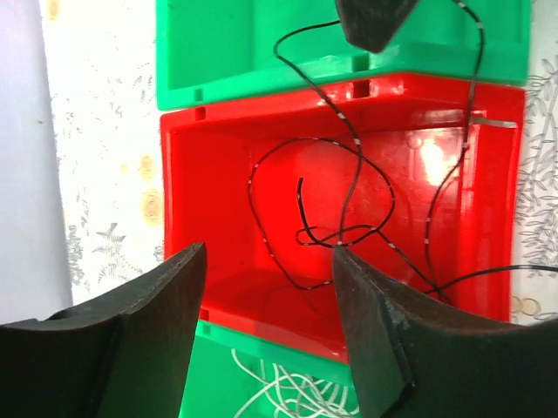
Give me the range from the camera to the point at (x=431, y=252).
195 mm
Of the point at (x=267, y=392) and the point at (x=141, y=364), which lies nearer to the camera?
the point at (x=141, y=364)
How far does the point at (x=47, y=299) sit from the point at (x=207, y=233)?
323 mm
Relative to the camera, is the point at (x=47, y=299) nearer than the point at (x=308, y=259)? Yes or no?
no
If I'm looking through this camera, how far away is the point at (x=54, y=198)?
436 mm
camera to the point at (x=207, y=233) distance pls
223 mm
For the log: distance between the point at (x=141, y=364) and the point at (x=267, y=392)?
172 mm
